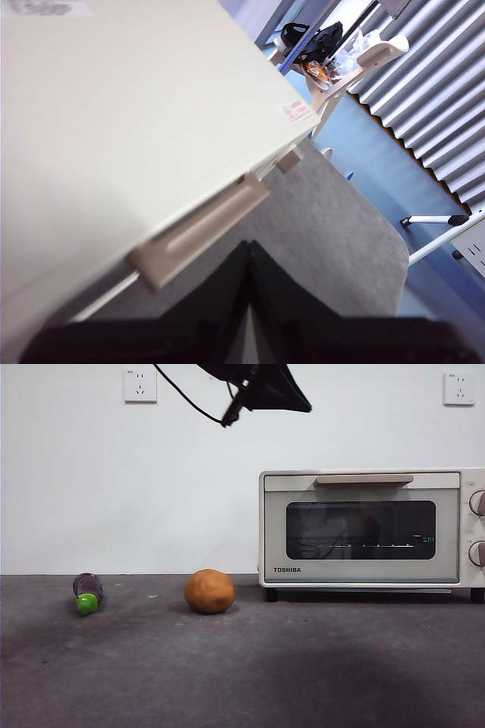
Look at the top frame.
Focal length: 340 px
- the surface at <365, 44> z distance from camera (metres): 1.6
- dist the surface at <431, 176> to the beige handle located at <201, 232> (metres): 3.1
- the beige handle located at <201, 232> depth (from camera) (metres): 0.2
- the surface at <381, 53> vs the surface at <321, 181> farther: surface at <381, 53>
- the surface at <431, 176> camera depth (metres): 2.9
